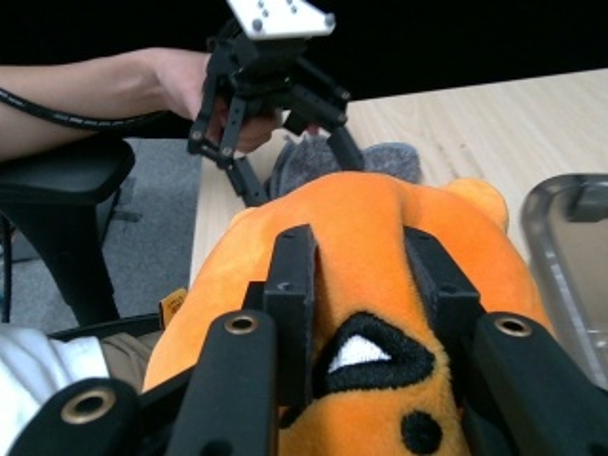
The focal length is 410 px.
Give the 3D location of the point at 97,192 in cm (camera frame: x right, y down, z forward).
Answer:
(-18.6, -3.2, 37.5)

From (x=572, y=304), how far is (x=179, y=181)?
4.769 ft

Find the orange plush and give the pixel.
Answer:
(487, 257)

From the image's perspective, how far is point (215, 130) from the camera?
0.957 feet

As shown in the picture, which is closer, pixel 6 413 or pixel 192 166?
pixel 6 413

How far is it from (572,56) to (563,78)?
830mm

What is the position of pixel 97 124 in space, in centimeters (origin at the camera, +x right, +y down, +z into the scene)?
(-18.5, -9.3, 37.2)

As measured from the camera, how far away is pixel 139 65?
13.74 inches

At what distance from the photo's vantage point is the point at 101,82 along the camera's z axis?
353 mm

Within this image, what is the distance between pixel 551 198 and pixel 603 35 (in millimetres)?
1284

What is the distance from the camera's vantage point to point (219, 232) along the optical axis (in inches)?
15.21

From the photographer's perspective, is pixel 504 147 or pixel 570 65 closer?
pixel 504 147

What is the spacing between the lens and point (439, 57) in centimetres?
106.5

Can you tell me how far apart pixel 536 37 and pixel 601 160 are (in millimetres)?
876

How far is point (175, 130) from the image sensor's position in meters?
1.348

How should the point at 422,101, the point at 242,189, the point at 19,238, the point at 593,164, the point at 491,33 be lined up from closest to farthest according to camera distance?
the point at 242,189 → the point at 593,164 → the point at 422,101 → the point at 491,33 → the point at 19,238

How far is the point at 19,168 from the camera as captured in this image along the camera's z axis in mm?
380

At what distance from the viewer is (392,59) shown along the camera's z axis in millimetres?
1043
